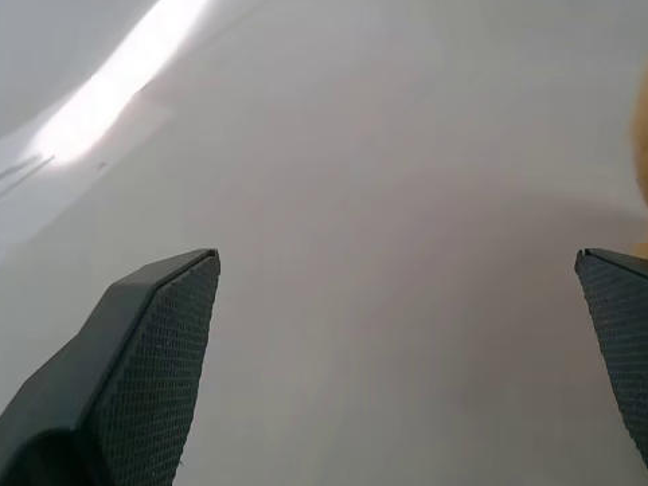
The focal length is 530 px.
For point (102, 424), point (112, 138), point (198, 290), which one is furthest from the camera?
point (112, 138)

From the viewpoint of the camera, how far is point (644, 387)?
77mm

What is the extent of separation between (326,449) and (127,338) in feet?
0.18

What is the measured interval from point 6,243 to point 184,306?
0.411 ft

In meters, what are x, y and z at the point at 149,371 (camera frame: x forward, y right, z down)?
(0.070, -0.023, 0.017)

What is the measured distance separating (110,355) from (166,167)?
0.454ft

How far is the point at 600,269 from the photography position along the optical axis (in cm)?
9.1

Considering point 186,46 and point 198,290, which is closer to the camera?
point 198,290

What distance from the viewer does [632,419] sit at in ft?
0.26

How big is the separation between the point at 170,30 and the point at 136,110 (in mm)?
71

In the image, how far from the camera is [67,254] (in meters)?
0.17

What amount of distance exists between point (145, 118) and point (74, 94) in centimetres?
4.7

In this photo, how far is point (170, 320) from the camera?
0.08 metres

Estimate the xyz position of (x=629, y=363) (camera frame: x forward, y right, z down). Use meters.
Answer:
(0.081, 0.048, 0.019)

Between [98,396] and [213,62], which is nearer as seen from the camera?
[98,396]

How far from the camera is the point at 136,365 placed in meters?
0.07

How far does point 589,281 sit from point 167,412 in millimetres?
75

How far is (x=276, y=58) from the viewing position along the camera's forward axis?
0.763 ft

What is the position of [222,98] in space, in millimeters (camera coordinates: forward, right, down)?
(217, -41, -59)

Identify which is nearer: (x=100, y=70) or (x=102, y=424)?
(x=102, y=424)

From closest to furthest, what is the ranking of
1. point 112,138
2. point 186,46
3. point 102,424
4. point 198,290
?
point 102,424 → point 198,290 → point 112,138 → point 186,46

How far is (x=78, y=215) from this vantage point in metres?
0.18

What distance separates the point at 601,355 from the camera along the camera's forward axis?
9.4 cm
